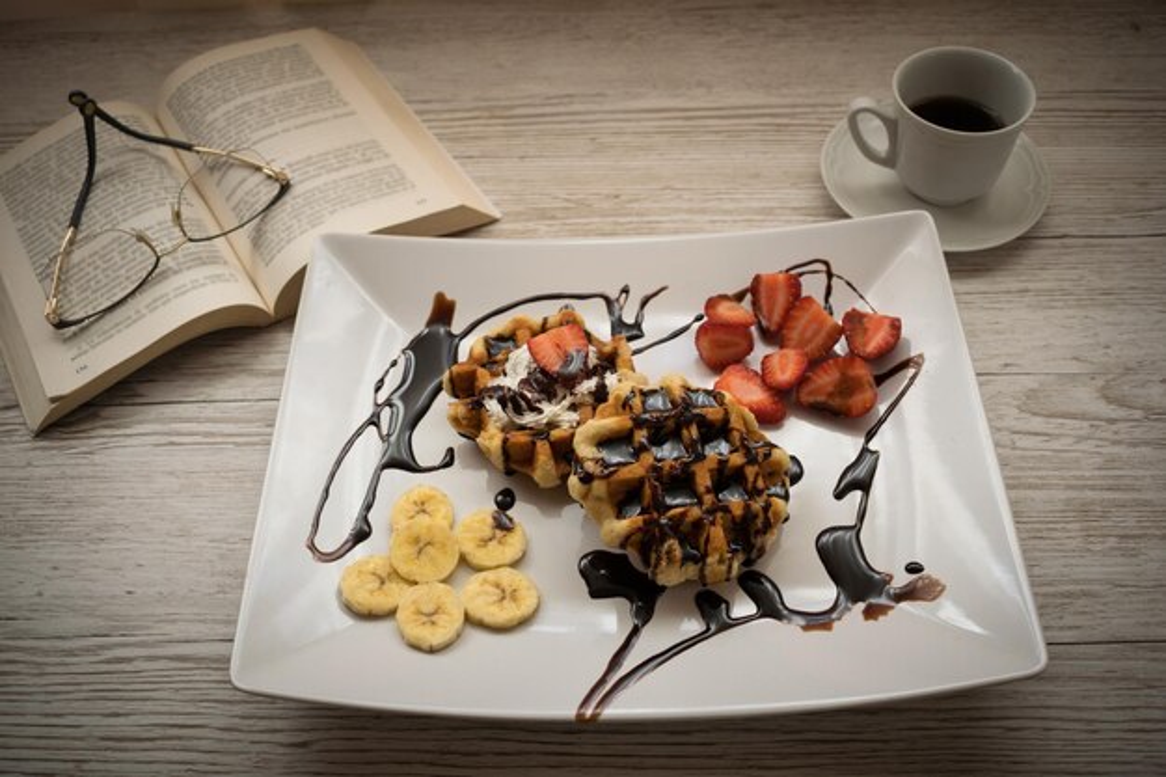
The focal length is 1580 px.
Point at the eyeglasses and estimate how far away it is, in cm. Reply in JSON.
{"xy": [135, 250], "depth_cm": 75.7}
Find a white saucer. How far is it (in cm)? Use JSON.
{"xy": [949, 220], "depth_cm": 76.5}
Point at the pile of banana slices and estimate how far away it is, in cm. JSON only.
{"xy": [433, 569], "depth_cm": 62.5}
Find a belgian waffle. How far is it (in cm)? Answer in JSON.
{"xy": [680, 481], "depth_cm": 62.4}
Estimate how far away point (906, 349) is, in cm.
68.5
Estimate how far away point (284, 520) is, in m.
0.635
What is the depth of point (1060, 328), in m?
0.732
